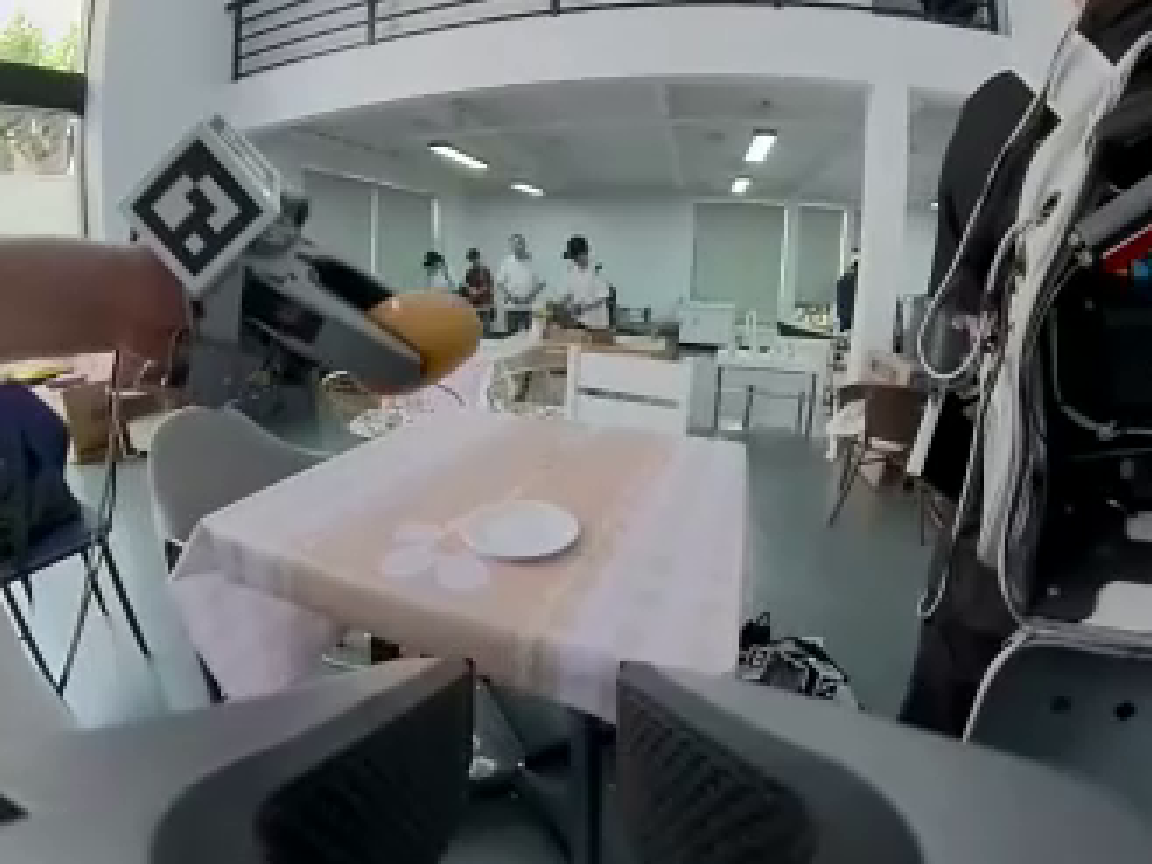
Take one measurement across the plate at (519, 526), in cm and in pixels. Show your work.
True size ≈ 16.3 cm
Opposite edges: (456, 531), (583, 531)
Size in pixels = 583 - 456 = 127 px
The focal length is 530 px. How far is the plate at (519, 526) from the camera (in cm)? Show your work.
Distance = focal length * true size / size in pixels = 530 * 16.3 / 127 = 68.0 cm
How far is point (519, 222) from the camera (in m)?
5.681
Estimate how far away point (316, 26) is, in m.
3.713
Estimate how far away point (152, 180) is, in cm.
21.7
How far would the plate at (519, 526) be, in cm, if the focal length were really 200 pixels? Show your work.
Distance = focal length * true size / size in pixels = 200 * 16.3 / 127 = 25.7 cm
